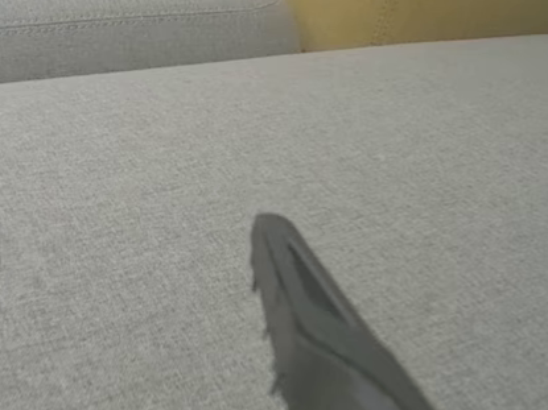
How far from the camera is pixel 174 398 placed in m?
0.182

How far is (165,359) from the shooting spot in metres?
0.191

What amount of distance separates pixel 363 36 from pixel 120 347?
553 millimetres

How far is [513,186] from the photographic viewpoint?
317mm

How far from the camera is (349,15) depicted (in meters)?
0.680

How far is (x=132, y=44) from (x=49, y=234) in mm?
352

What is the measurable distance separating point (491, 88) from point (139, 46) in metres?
0.277

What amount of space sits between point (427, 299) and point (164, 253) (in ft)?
0.300

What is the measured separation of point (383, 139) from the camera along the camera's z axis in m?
0.335

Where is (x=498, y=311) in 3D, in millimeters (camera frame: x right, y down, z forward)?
(75, 36, 245)

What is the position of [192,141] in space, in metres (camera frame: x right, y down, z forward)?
(-0.038, -0.030, 0.299)

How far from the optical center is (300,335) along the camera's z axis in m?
0.084

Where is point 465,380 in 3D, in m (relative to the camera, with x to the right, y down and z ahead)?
(0.056, 0.053, 0.216)

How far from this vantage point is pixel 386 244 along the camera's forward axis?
26.0cm

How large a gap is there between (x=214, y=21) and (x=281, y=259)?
527 mm

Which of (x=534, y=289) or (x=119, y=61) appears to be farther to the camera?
(x=119, y=61)

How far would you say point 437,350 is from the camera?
8.77 inches

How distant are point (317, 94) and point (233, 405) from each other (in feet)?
0.741

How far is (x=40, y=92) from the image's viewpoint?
330 millimetres
